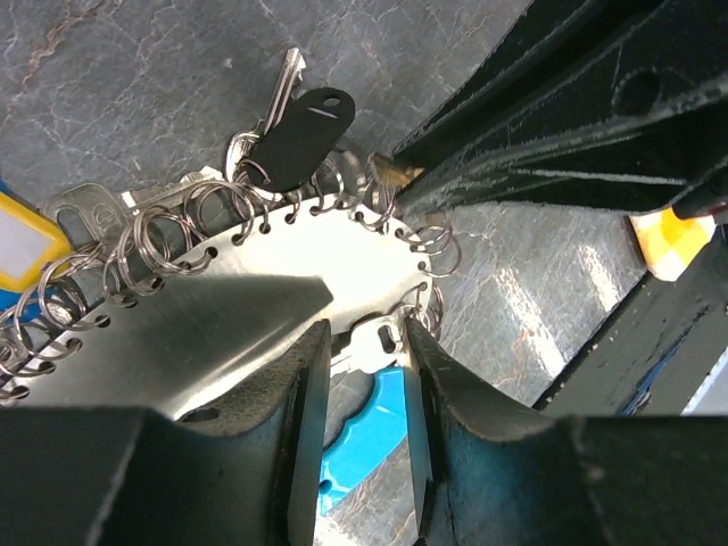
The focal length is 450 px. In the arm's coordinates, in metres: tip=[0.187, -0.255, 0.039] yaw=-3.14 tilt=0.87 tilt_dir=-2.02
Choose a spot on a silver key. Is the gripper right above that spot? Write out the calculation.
Silver key: pixel (367, 355)
Where the gripper would land: (333, 314)
Offset right in the picture: about 0.013 m
Offset up in the picture: about -0.018 m
Picture right, in the arm's axes = (cos(yaw), sin(yaw)) = (cos(-3.14), sin(-3.14)) = (-1.000, -0.002)
Picture up, in the arm's axes = (-sin(yaw), cos(yaw)) = (0.002, -1.000)
Move = offset right * picture right + offset up * picture up = 0.013 * (-1.000, -0.002) + (-0.018) * (0.002, -1.000) = (-0.013, 0.018) m
New position = tip + move = (0.187, -0.255) + (-0.013, 0.018) = (0.174, -0.237) m
Length of the move = sqrt((-0.013)^2 + 0.018^2) = 0.022 m
Lined up (within 0.02 m)? 0.022 >= 0.02, so no
